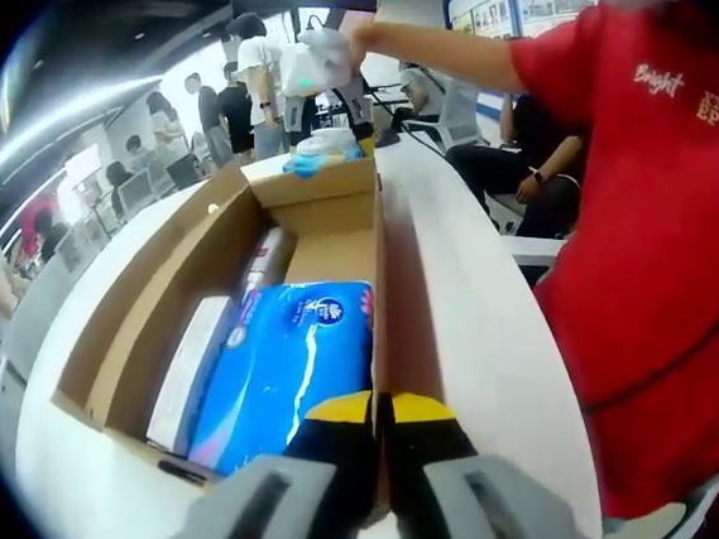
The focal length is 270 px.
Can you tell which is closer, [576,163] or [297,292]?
[297,292]

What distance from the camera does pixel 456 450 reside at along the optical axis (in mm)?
57

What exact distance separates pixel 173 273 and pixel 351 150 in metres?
0.227

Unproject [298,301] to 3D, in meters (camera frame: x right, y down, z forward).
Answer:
(-0.038, 0.020, 0.165)

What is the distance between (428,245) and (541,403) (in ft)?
0.632

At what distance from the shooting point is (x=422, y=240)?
28.7 centimetres

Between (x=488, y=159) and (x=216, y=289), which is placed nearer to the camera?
(x=216, y=289)

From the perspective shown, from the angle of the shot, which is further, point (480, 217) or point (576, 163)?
point (576, 163)

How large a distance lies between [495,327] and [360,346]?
0.116 m

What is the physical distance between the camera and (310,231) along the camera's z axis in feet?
1.037

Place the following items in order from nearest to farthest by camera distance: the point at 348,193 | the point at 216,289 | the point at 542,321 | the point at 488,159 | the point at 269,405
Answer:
the point at 269,405 < the point at 542,321 < the point at 216,289 < the point at 348,193 < the point at 488,159

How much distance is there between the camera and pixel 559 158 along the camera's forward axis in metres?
0.741

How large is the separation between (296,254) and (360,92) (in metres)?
0.210

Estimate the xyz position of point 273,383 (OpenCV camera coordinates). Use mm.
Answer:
(-45, 58, 123)

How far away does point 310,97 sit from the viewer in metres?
0.281

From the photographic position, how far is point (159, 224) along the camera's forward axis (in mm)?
576

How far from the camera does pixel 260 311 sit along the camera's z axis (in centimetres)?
16.4

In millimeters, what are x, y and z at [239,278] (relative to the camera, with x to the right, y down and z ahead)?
(-120, 8, 246)

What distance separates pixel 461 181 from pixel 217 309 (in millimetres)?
385

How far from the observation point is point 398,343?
0.635 feet

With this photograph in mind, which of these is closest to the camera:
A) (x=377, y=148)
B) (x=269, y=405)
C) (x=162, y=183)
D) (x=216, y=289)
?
(x=269, y=405)

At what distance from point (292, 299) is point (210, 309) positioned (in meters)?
0.063

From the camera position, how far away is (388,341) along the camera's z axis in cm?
19.7
